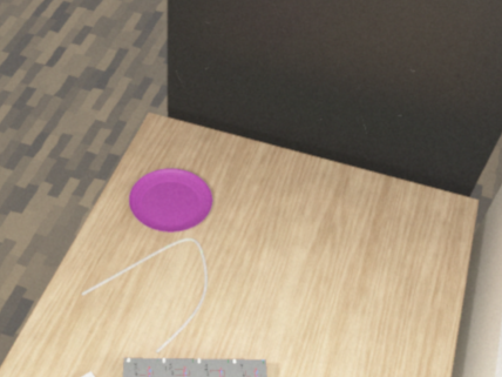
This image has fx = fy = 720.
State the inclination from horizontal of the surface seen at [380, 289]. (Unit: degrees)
0

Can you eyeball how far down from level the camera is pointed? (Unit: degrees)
47

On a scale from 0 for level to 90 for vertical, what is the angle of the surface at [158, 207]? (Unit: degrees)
0

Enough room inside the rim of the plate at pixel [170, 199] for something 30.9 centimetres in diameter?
no

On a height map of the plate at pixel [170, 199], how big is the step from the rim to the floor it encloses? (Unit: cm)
1.2

